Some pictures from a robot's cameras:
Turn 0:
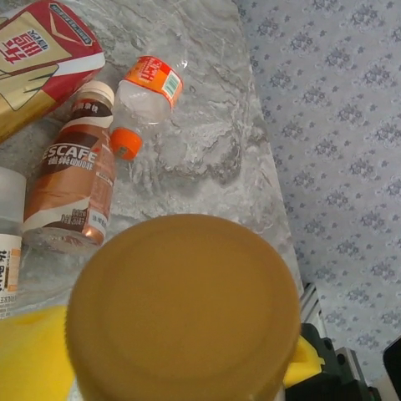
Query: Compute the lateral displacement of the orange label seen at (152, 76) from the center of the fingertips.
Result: 100 mm left.
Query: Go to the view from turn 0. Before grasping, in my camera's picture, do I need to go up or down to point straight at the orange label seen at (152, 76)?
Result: Up.
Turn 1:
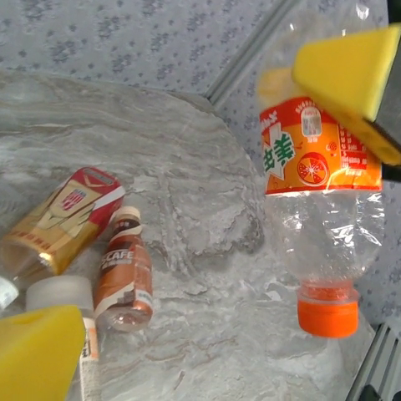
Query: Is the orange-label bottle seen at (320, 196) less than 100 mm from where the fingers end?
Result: Yes.
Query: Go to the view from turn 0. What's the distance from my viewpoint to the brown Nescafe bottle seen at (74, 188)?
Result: About 248 mm.
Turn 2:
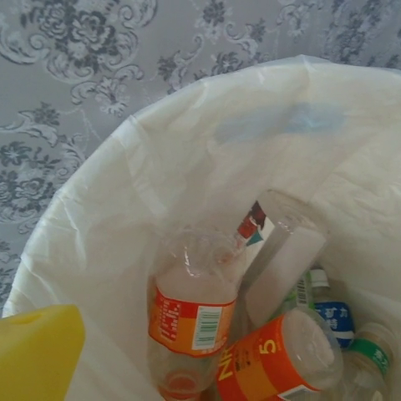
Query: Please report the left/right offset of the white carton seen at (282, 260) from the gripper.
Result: 30 mm right.
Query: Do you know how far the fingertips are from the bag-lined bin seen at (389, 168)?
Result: About 184 mm.
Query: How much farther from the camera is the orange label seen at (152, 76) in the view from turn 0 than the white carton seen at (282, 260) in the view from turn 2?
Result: 87 mm.
